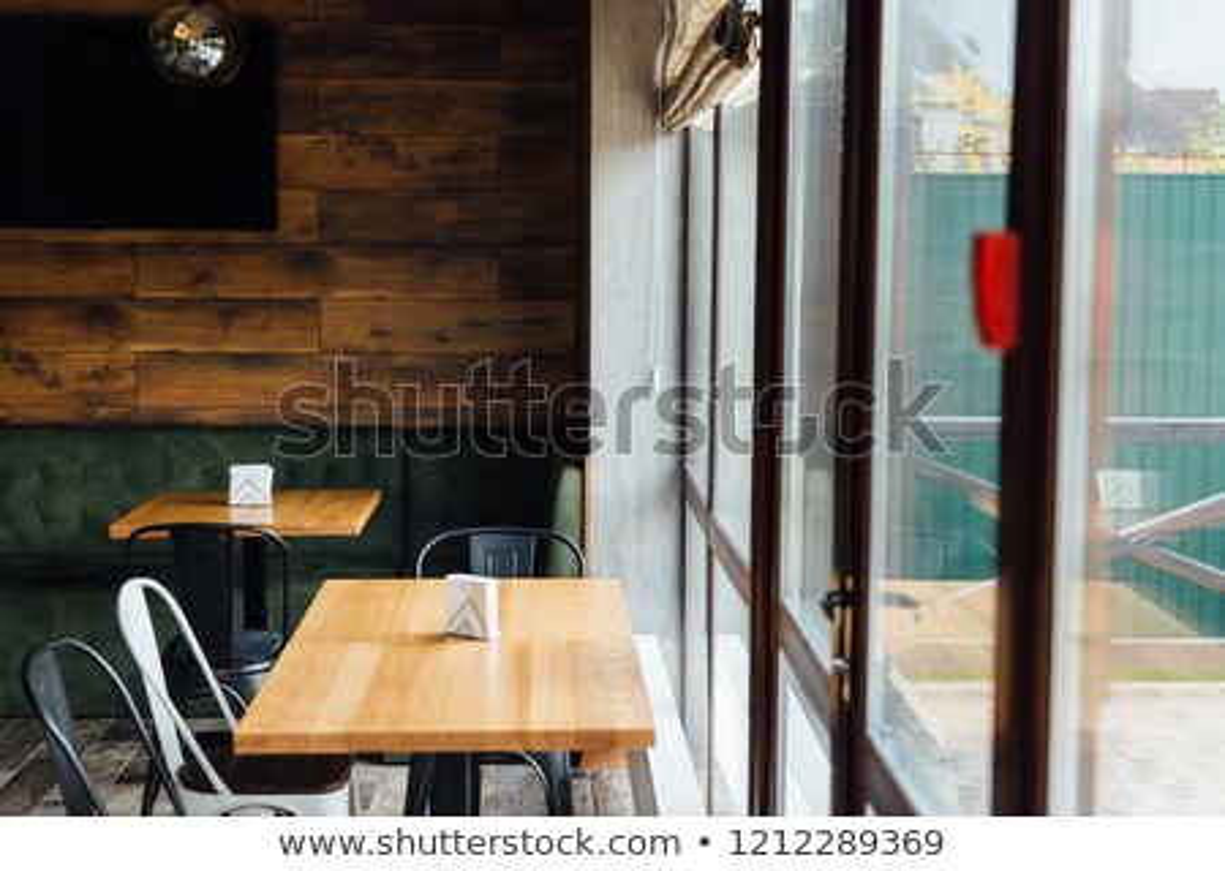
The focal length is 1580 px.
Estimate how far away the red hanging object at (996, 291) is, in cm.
152.1
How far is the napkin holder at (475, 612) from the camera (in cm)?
328.1
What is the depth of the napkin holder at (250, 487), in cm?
514.1
